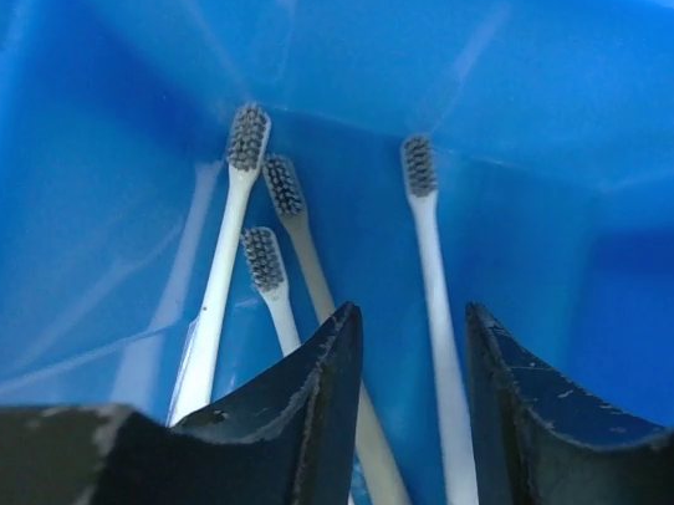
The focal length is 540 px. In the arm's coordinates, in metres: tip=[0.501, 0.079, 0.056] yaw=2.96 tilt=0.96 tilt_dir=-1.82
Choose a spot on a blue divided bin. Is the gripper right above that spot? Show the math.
Blue divided bin: pixel (665, 98)
Where the gripper would land: (403, 312)
Gap right in the picture ≈ 0.047 m
Gap up in the picture ≈ 0.047 m
Picture right, in the arm's axes = (cos(yaw), sin(yaw)) = (cos(2.96), sin(2.96)) = (-0.984, 0.181)
Picture up, in the arm's axes = (-sin(yaw), cos(yaw)) = (-0.181, -0.984)
Move = gap right × picture right + gap up × picture up = 0.047 × (-0.984, 0.181) + 0.047 × (-0.181, -0.984) = (-0.055, -0.038) m
Goal = tip + move = (0.501, 0.079) + (-0.055, -0.038) = (0.446, 0.041) m
Length of the move = √((-0.055)² + (-0.038)²) = 0.067 m
Lined up (within 0.02 m)? 0.067 ≥ 0.02, so no
